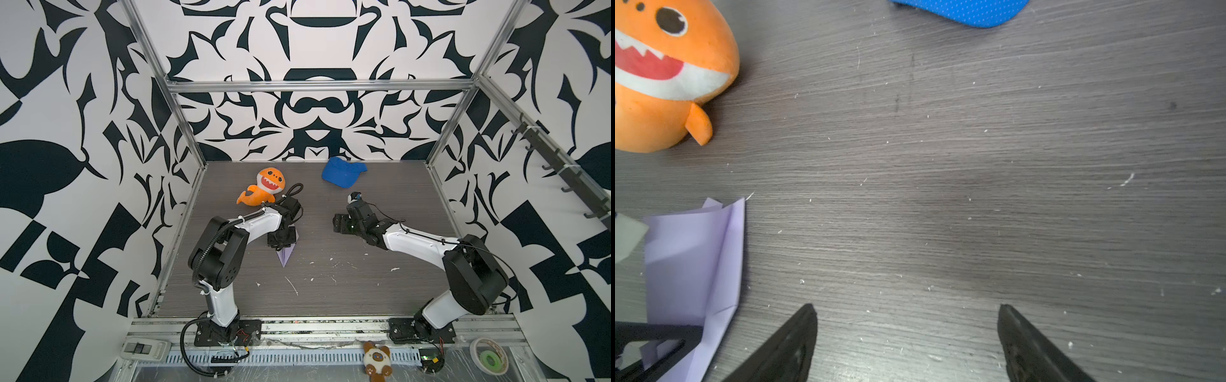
the orange plush shark at [664, 99] vert. offset from the gripper axis, wrist cam: 6.9 centimetres up
the orange plush shark at [664, 99] forward separation from the gripper tips along the gripper's axis: 19.6 centimetres
jaw tips to the pale-lavender paper plane at [694, 264] forward along the approach axis: 11.4 centimetres
the pale-lavender paper plane at [694, 264] lateral offset from jaws: 22.7 centimetres left
